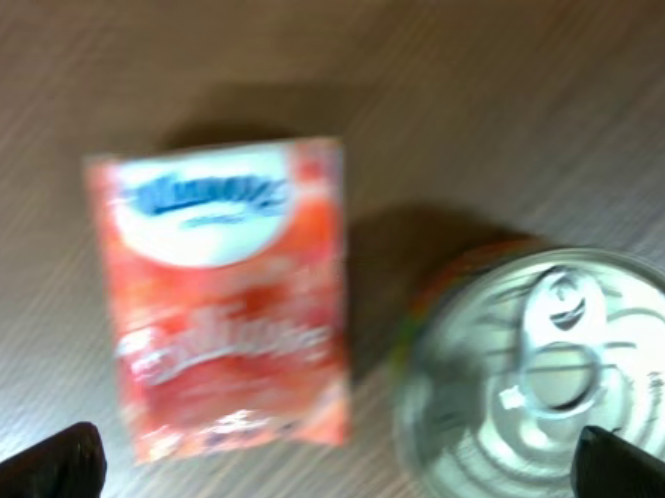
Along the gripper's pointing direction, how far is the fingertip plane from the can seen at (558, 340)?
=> Something like 2.3 cm.
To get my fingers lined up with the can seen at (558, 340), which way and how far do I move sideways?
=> Estimate: 5.0 cm to the right.
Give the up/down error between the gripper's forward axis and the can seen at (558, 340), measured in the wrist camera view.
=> 1.0 cm up in the tool frame.
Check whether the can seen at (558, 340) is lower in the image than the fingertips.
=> No.
